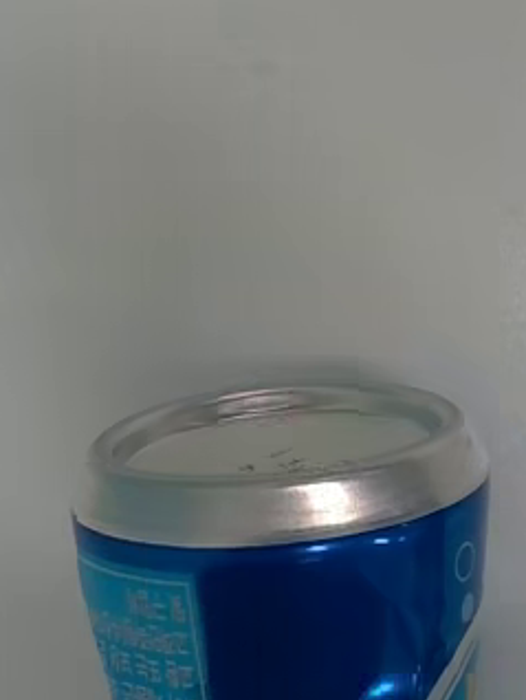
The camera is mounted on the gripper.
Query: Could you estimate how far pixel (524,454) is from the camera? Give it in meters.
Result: About 0.132 meters.
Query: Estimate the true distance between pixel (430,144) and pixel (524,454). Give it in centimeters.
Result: About 4.9 centimeters.
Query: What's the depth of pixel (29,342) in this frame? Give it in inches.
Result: About 6.2 inches.
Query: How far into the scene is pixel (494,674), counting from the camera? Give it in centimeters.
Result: About 13.8 centimeters.
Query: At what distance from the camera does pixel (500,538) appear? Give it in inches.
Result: About 5.3 inches.
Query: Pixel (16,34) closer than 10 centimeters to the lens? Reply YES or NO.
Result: NO.
